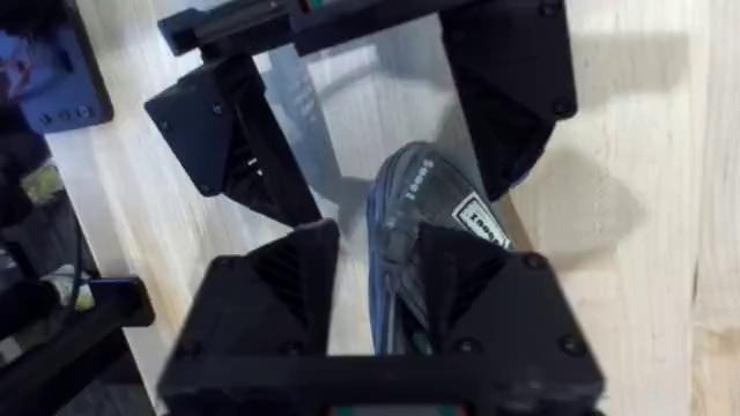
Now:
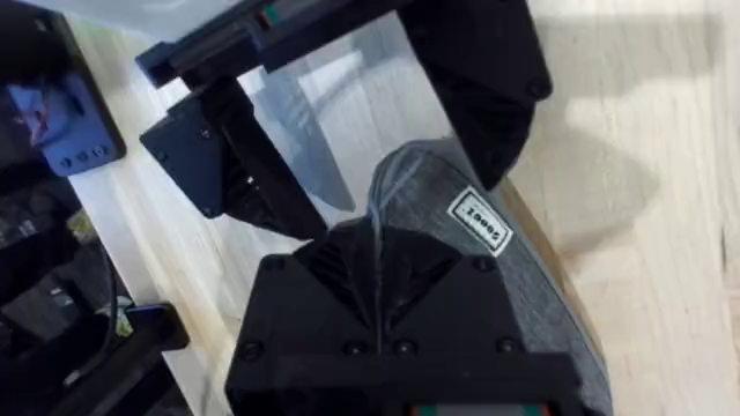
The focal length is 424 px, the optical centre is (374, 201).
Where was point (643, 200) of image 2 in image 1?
[629, 227]
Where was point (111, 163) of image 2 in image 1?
[95, 126]
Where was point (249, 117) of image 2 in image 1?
[260, 97]
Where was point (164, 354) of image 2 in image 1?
[125, 330]
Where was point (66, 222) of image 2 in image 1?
[20, 181]
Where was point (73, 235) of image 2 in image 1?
[27, 195]
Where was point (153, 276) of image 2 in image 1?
[124, 248]
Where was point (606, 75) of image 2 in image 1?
[611, 103]
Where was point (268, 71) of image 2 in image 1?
[300, 54]
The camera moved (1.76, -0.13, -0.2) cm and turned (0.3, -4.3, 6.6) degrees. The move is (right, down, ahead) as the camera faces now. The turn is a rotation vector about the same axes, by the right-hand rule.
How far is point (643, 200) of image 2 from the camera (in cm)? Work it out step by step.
In image 1: (629, 227)
Lens distortion: small
Corrected for the turn = (629, 227) rotated by (-0.3, 4.3, -6.6) degrees = (676, 198)
Shift in x = 676 - 643 = 33 px
Pixels from centre = 676 - 374 = 302 px
Depth = (focal length * move right - pixels from centre * move ahead) / shift = (424 * 1.76 - 302 * (-0.2)) / 33 = (746.24 - (-60.4)) / 33 = 806.64 / 33 = 24.4 cm
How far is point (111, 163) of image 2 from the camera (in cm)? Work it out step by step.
In image 1: (95, 126)
Lens distortion: small
Corrected for the turn = (95, 126) rotated by (-0.3, 4.3, -6.6) degrees = (132, 161)
Shift in x = 132 - 111 = 21 px
Pixels from centre = 132 - 374 = -242 px
Depth = (focal length * move right - pixels from centre * move ahead) / shift = (424 * 1.76 - (-242) * (-0.2)) / 21 = (746.24 - 48.4) / 21 = 697.84 / 21 = 33.2 cm
